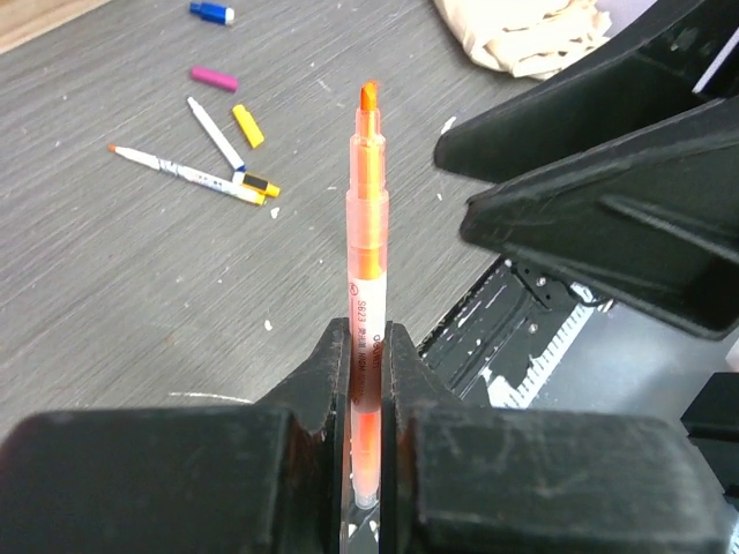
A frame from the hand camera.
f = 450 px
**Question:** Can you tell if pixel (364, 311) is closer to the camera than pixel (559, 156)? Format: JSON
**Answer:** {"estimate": true}

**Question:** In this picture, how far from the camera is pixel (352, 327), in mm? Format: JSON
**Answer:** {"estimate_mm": 122}

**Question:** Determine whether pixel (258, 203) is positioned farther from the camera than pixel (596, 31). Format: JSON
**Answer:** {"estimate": false}

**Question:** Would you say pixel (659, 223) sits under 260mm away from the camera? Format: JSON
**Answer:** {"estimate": true}

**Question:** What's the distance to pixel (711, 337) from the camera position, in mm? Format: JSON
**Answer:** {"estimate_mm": 127}

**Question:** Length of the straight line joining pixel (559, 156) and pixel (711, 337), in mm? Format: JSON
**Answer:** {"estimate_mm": 75}

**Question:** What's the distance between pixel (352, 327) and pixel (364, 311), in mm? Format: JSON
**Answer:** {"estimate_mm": 7}

